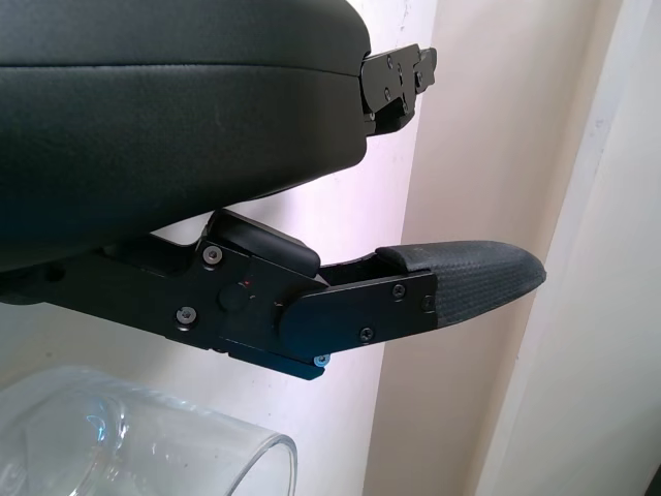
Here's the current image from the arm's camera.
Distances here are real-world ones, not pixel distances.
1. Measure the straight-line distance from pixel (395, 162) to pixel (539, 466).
67.9 cm
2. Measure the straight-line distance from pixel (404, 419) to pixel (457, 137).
55.2 cm
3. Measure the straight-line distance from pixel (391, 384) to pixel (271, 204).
64.5 cm
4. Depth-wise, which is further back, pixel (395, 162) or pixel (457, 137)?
pixel (457, 137)
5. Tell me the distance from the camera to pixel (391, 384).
80.0 cm
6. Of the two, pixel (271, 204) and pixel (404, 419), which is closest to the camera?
pixel (271, 204)
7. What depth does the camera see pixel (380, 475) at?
86.9 cm
